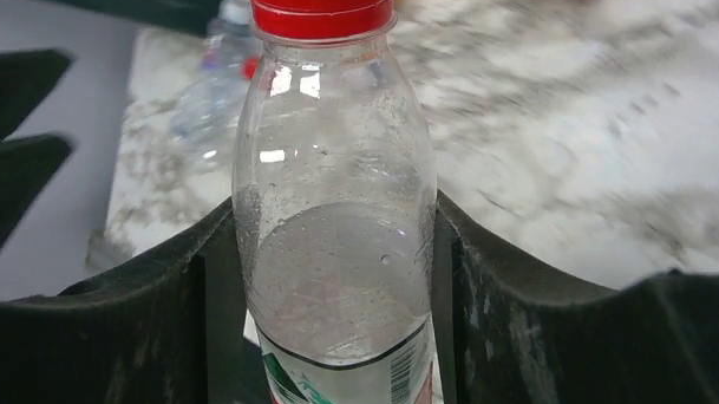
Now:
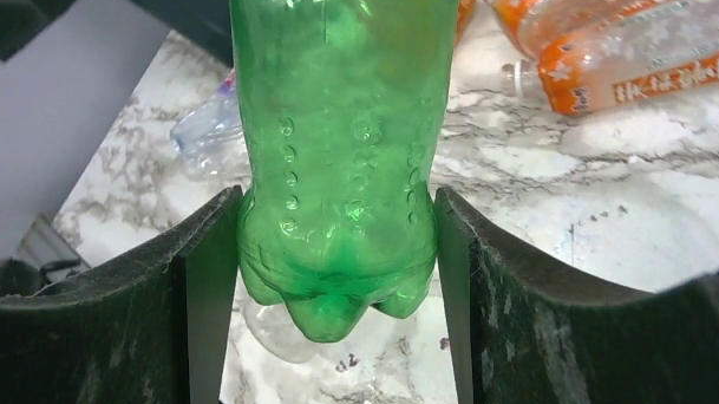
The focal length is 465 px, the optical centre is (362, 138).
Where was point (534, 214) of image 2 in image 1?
[568, 121]
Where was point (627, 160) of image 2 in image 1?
[667, 27]
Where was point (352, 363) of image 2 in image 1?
hidden
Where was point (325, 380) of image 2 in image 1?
hidden
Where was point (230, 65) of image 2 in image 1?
[206, 36]
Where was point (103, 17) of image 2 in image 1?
[68, 23]
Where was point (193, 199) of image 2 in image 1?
[216, 185]
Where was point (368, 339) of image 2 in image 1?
hidden
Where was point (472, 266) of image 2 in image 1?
on the gripper
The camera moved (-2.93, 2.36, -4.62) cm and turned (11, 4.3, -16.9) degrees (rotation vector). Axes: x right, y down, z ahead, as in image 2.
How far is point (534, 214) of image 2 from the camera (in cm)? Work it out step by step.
Same point in image 1: (568, 121)
Lens distortion: small
With the camera's turn undone = (568, 121) rotated by (-11, -4.3, 16.9) degrees = (515, 264)
Parallax in y = 264 - 214 = 50 px
Pixels from centre = 264 - 138 = 126 px
Depth = (focal length * move down - pixels from centre * move ahead) / parallax = (465 * 2.36 - 126 * (-4.62)) / 50 = (1097.4 - (-582.12)) / 50 = 1679.52 / 50 = 33.6 cm
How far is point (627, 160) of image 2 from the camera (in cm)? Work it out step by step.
Same point in image 1: (667, 27)
Lens distortion: small
With the camera's turn undone = (667, 27) rotated by (-11, -4.3, 16.9) degrees = (622, 203)
Parallax in y = 203 - 160 = 43 px
Pixels from centre = 203 - 138 = 65 px
Depth = (focal length * move down - pixels from centre * move ahead) / parallax = (465 * 2.36 - 65 * (-4.62)) / 43 = (1097.4 - (-300.3)) / 43 = 1397.7 / 43 = 32.5 cm
